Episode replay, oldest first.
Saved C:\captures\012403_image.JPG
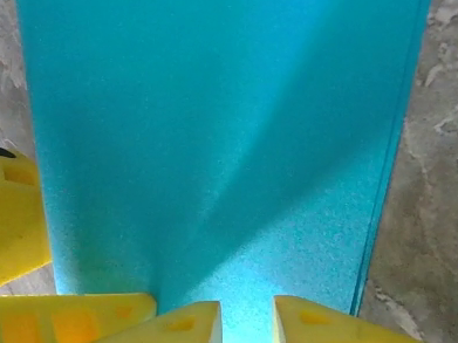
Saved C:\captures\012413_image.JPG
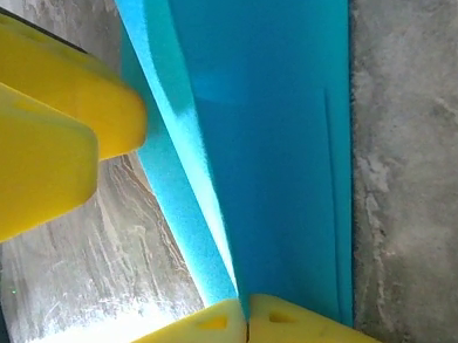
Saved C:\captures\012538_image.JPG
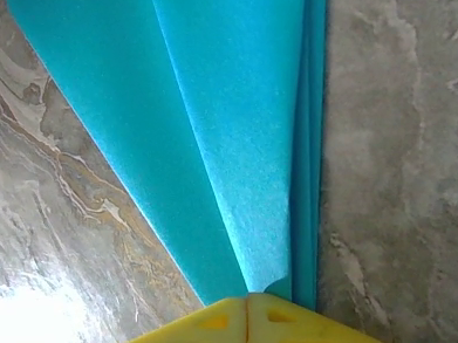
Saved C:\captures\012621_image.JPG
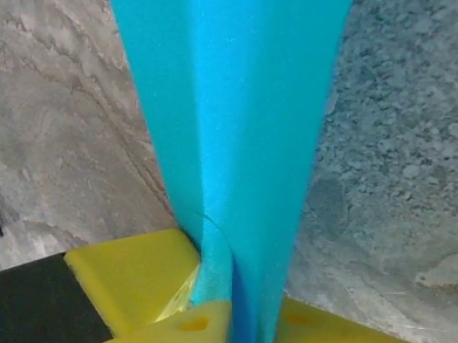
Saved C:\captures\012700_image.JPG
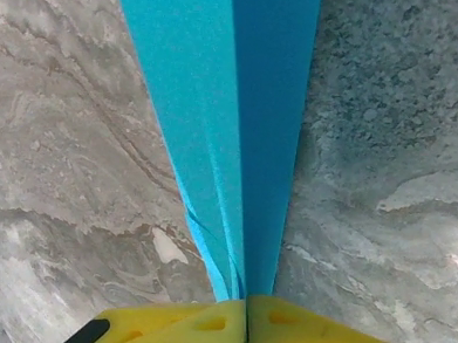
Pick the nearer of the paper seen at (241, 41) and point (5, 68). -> The paper seen at (241, 41).
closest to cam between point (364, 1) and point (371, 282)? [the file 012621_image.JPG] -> Point (364, 1).
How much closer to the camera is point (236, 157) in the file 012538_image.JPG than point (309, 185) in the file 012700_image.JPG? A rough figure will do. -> 3 cm.
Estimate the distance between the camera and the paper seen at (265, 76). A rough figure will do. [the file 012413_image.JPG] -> 8 cm.
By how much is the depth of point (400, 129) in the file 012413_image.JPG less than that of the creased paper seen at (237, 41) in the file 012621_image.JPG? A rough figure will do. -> 2 cm.
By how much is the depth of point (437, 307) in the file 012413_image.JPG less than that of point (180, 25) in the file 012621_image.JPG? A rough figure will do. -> 3 cm.
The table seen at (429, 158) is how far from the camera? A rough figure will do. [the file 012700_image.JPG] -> 10 cm.
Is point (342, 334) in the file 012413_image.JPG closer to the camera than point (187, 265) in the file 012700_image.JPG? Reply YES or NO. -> YES.
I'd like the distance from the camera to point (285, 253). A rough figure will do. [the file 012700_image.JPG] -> 14 cm.
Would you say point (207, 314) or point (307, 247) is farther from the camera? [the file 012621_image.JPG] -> Point (307, 247).
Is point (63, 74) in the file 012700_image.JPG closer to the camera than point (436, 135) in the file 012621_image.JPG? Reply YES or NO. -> NO.
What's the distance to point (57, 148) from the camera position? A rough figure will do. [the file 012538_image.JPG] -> 13 cm.
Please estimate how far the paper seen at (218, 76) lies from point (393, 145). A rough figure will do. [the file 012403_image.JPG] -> 4 cm.
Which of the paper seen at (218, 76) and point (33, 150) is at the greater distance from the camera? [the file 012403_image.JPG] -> Point (33, 150).
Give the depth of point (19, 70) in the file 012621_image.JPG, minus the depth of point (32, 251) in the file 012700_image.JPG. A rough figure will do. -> -12 cm.
